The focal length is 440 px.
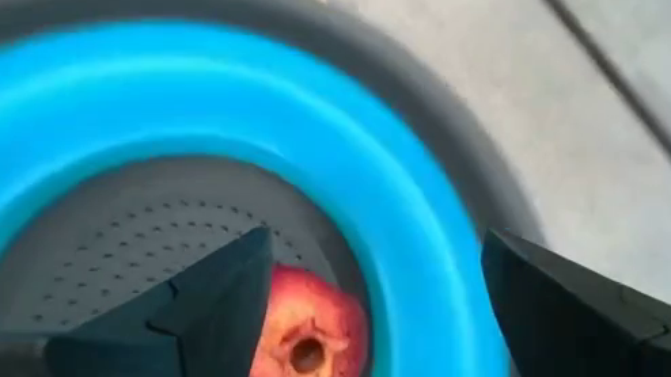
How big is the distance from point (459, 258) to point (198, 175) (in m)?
0.10

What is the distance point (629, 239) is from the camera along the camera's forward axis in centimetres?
131.1

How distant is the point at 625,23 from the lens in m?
1.58

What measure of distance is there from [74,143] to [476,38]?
141.0 centimetres

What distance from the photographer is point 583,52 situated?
58.21 inches

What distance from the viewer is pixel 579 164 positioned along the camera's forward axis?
133.7cm

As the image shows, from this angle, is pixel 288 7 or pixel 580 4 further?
pixel 580 4

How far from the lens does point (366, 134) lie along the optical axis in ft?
0.47

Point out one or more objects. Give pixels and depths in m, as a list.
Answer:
- red fruit [303, 339]: 0.161 m

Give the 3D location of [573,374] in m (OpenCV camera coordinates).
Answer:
(0.039, 0.031, 0.073)

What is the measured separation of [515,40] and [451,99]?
146.7cm

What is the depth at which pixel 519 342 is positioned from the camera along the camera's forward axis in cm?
9.0

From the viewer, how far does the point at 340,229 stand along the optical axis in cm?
17.6

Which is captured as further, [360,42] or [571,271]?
[360,42]

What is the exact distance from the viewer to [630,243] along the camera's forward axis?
1.31 m

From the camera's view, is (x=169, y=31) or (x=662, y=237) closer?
(x=169, y=31)

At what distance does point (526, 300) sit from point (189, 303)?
0.06 m

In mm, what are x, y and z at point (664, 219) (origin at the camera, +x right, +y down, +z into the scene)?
(1031, 95, 1371)
